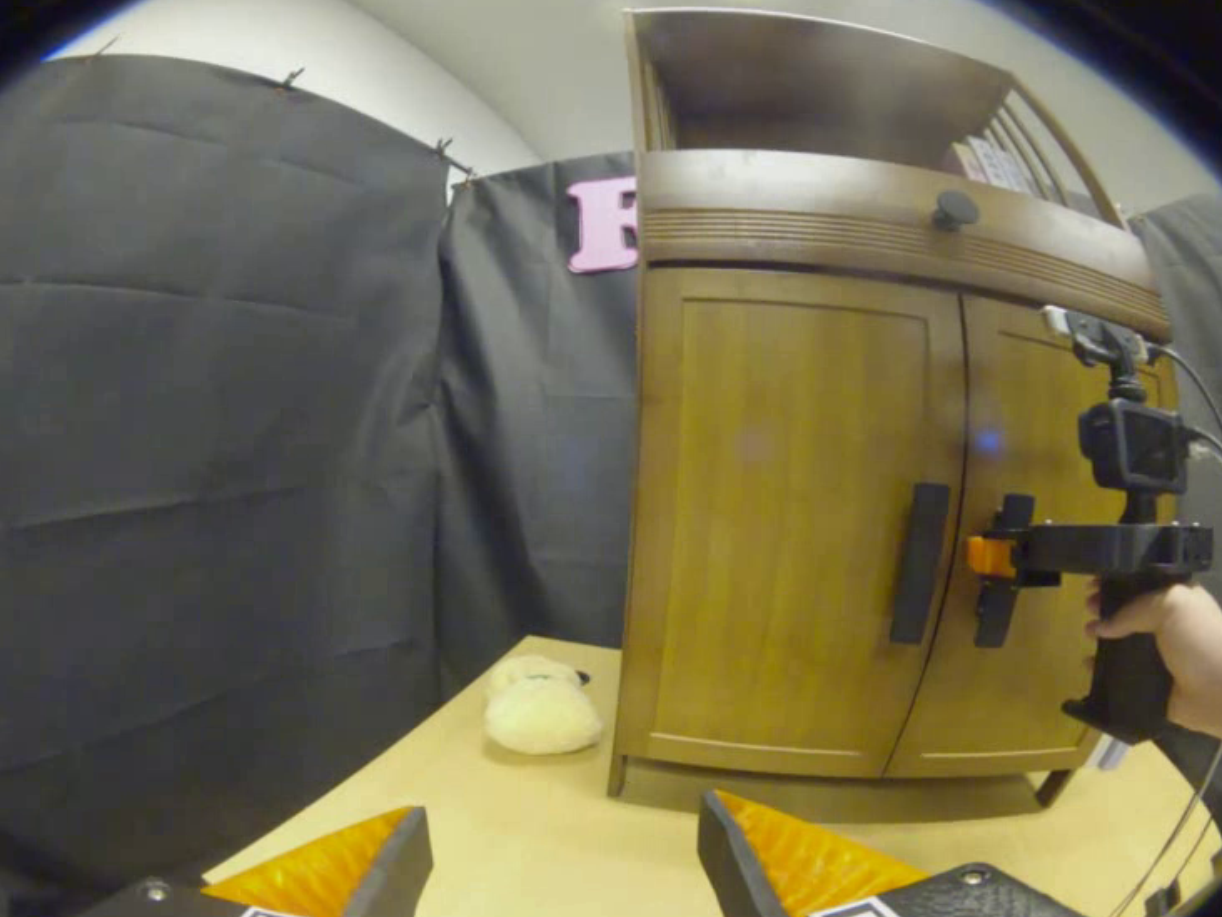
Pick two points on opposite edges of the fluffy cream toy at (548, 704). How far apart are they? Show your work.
Real size ≈ 15.8 cm
Opposite edges: (486, 704), (595, 704)
Size in pixels = 595 - 486 = 109 px
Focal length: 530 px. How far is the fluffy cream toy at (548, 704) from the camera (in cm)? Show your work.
Depth = focal length · real size / size in pixels = 530 · 15.8 / 109 = 76.8 cm
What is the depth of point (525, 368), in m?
1.355
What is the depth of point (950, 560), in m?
0.408
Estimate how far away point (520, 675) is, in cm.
78.1
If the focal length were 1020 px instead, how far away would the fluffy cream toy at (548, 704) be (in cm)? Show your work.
Depth = focal length · real size / size in pixels = 1020 · 15.8 / 109 = 147.9 cm
